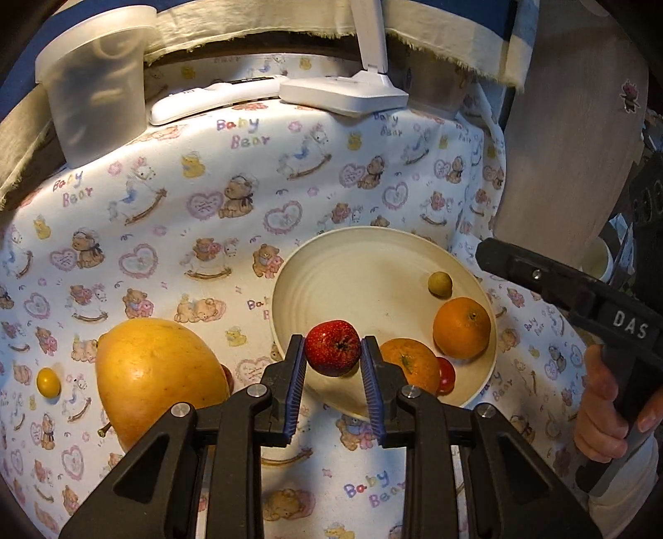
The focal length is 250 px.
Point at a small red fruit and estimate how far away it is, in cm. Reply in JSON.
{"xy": [333, 348], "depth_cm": 10.7}
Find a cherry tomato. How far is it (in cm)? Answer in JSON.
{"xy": [446, 375], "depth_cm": 16.0}
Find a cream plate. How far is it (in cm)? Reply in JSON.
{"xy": [352, 273], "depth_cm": 23.9}
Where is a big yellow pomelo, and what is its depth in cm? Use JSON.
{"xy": [157, 373], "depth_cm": 8.6}
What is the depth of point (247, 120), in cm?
14.6
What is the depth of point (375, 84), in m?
0.203
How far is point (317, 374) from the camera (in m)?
0.168
